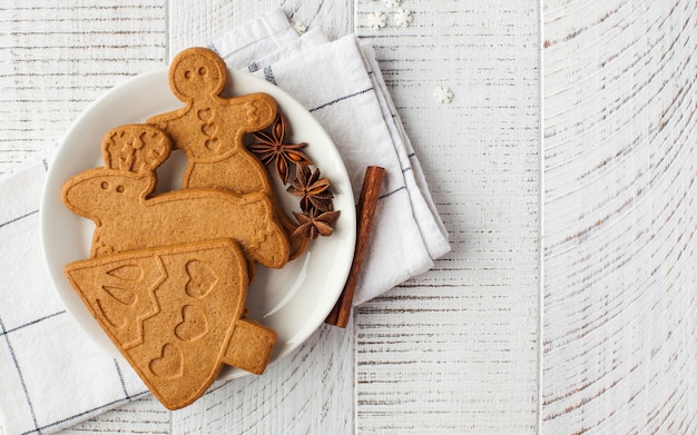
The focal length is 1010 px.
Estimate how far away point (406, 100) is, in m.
0.552
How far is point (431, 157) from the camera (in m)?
0.554
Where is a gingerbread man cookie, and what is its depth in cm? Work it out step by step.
Position in the image: (218, 131)
Edges: (178, 56), (292, 256)
Apparent span = √((292 - 178)² + (256 - 56)²) = 230 px
Physical span ≈ 11.6 cm
Depth = focal length · physical span / apparent span = 1010 · 11.6 / 230 = 50.9 cm
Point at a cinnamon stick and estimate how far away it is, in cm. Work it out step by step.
Position in the image: (361, 243)
Edges: (339, 326), (378, 166)
Apparent span = √((378 - 339)² + (326 - 166)²) = 165 px
Physical span ≈ 8.7 cm
Depth = focal length · physical span / apparent span = 1010 · 8.7 / 165 = 53.3 cm
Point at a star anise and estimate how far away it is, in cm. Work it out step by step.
Position in the image: (278, 149)
Edges: (262, 130), (291, 165)
Apparent span = √((291 - 262)² + (165 - 130)²) = 45 px
Physical span ≈ 2.3 cm
Depth = focal length · physical span / apparent span = 1010 · 2.3 / 45 = 51.6 cm
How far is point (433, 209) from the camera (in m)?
0.544
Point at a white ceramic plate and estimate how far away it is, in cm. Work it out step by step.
Position in the image: (270, 288)
Edges: (56, 155), (350, 266)
Apparent span = √((350 - 56)² + (266 - 155)²) = 314 px
Physical span ≈ 16.2 cm
Depth = focal length · physical span / apparent span = 1010 · 16.2 / 314 = 52.1 cm
